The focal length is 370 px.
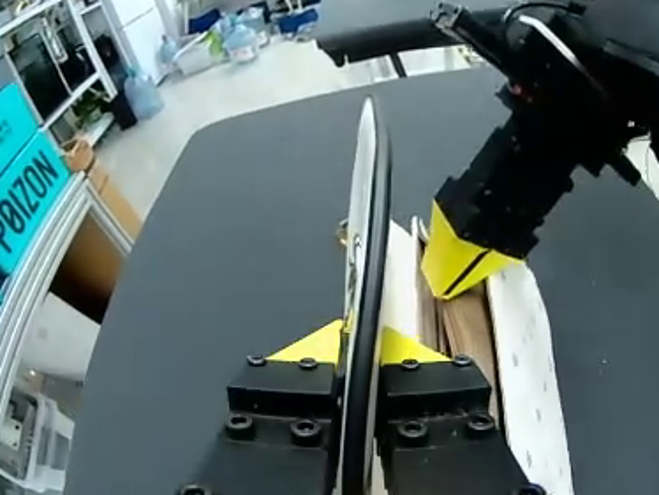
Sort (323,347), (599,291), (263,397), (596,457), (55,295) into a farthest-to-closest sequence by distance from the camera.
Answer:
1. (55,295)
2. (599,291)
3. (596,457)
4. (323,347)
5. (263,397)

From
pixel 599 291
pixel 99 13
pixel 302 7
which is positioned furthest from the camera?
pixel 302 7

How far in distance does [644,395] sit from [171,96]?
3.951 meters

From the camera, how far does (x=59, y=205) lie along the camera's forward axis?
0.739 metres

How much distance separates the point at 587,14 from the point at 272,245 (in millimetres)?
401

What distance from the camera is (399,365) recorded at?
0.306 ft

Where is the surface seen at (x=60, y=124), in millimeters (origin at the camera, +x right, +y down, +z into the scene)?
(-2571, -1035, 2708)

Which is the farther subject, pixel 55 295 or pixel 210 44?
pixel 210 44

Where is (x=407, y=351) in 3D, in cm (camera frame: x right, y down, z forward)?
(2.1, 3.0, 10.0)

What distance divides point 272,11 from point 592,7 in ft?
14.571

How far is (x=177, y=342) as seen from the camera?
1.267 feet

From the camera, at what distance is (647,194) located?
1.064 ft

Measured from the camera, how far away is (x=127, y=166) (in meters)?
2.517

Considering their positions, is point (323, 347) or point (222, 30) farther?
point (222, 30)

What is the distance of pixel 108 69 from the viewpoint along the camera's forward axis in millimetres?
2901

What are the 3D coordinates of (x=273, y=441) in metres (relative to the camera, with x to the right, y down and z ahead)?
(-0.013, 0.043, 0.074)

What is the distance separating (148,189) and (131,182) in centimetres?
29.0

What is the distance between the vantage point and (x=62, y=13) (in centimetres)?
229.8

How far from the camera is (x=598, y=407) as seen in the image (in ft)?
0.738

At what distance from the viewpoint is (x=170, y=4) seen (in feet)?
11.304

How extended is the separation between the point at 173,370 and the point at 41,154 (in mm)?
751

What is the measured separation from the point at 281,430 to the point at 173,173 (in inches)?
25.19

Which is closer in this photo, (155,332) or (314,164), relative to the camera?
(155,332)
